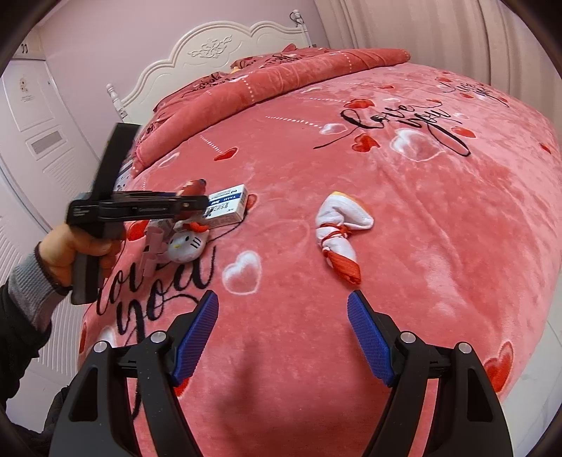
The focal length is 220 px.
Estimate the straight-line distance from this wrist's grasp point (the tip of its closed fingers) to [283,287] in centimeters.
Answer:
6.1

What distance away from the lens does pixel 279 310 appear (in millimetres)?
176

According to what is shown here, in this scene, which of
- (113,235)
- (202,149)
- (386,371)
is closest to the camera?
(386,371)

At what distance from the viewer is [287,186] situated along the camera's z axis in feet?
0.95

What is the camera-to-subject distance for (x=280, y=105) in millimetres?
625

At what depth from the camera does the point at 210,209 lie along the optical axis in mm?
282

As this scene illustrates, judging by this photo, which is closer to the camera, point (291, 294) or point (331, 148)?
point (291, 294)

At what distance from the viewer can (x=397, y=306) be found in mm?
146

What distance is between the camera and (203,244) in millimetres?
250

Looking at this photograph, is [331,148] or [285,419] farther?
[331,148]

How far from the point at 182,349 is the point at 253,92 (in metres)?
0.86

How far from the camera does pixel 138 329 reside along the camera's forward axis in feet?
0.67

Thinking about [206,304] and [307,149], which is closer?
[206,304]

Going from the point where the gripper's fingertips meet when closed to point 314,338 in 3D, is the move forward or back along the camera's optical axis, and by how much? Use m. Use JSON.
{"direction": "forward", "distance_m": 0.023}

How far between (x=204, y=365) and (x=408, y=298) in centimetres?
18.1

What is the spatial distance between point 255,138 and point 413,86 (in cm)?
59.1

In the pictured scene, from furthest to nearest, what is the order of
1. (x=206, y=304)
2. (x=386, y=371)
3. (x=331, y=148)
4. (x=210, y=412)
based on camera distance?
(x=331, y=148) > (x=210, y=412) > (x=206, y=304) > (x=386, y=371)

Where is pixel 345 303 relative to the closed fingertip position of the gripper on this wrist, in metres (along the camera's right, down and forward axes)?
(0.050, 0.015, 0.033)

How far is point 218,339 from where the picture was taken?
173mm

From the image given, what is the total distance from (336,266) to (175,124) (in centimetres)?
77.0

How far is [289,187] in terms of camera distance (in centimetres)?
28.8

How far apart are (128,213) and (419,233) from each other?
28.0 centimetres

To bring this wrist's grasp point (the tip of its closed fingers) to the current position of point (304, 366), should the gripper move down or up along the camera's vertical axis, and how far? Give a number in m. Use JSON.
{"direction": "down", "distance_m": 0.058}

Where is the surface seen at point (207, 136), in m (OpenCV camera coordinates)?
(-0.236, -0.327, 0.617)

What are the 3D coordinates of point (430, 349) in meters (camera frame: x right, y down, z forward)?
(0.064, 0.047, 0.067)

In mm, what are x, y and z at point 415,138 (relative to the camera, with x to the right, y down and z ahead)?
(227, -169, 286)

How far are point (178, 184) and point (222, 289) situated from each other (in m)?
0.32
